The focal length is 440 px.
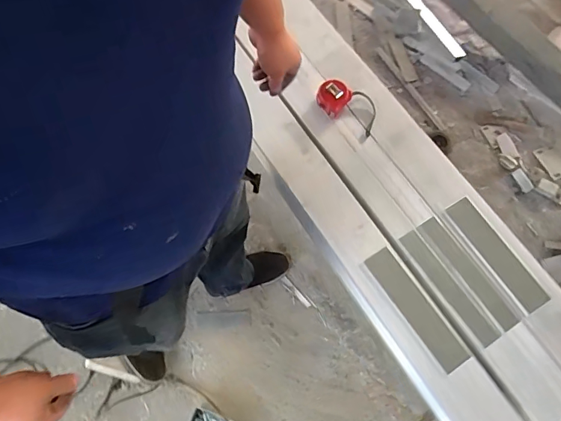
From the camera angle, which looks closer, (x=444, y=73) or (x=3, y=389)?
(x=3, y=389)

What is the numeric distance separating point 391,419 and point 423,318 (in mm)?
584

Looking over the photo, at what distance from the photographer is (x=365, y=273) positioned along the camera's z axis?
0.833 meters

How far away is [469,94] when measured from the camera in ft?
5.217

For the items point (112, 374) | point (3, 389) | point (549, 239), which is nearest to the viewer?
point (3, 389)

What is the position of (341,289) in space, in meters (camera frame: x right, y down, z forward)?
(0.191, 0.252, 1.368)

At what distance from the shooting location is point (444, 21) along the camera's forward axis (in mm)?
1632

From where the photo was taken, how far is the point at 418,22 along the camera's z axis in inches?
64.68

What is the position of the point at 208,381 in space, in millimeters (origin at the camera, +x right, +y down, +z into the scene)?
(-212, 508, 1267)

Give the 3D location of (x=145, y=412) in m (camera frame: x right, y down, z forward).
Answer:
(-0.390, 0.583, 1.229)

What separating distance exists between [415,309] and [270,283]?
2.051 ft

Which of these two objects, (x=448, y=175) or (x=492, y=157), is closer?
(x=448, y=175)

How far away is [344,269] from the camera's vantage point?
858 millimetres

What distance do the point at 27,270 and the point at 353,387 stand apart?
113.1 cm

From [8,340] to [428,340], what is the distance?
1183 mm

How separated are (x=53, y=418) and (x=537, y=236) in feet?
4.750

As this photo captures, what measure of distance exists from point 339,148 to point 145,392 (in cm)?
90.1

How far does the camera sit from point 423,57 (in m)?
1.613

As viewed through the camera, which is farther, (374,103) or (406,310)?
(374,103)

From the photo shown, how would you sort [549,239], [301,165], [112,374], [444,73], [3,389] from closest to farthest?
[3,389] → [301,165] → [112,374] → [549,239] → [444,73]

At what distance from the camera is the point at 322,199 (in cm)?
87.7

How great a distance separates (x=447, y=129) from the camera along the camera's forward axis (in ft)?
5.055

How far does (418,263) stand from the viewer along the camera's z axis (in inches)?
33.28
